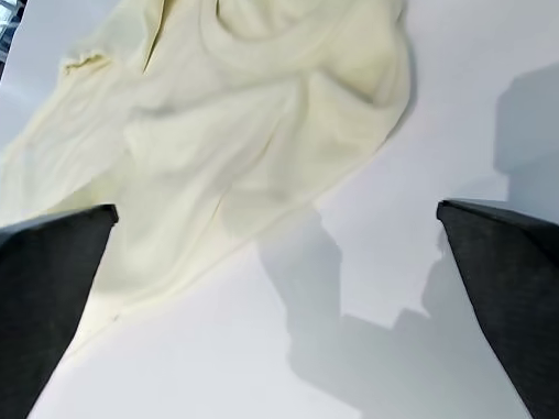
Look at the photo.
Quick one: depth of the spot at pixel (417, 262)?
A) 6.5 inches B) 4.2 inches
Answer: B
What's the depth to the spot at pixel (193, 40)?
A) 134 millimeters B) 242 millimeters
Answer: B
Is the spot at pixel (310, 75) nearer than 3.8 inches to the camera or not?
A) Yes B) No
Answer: B
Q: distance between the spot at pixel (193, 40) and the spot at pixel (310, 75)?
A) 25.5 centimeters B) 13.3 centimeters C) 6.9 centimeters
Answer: B
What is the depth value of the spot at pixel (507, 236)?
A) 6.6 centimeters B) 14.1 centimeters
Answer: A
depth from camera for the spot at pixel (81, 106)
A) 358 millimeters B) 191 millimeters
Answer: A
